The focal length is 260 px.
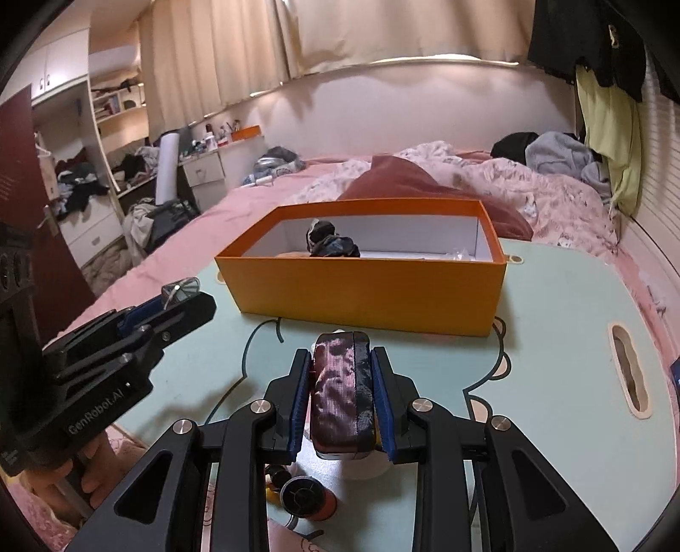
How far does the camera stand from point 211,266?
14.58 inches

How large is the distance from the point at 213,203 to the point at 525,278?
5.391 feet

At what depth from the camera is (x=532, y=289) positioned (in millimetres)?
207

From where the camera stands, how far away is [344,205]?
0.283m

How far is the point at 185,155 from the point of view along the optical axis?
148.6 centimetres

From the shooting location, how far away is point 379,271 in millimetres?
172

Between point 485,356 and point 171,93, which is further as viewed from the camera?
point 171,93

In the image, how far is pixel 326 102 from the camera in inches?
46.56

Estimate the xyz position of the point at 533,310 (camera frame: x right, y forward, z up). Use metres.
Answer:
(0.173, 0.188, -0.019)

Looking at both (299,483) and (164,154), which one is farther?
(164,154)

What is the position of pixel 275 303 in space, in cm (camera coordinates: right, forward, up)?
(-5.7, 22.9, -1.3)

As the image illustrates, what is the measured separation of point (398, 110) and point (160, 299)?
1.371 metres

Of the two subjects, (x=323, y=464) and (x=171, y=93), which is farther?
(x=171, y=93)

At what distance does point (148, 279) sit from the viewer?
724 millimetres

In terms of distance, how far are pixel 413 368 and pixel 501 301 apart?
0.109 m

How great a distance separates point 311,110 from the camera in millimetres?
1243

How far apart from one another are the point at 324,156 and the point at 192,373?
1489 millimetres
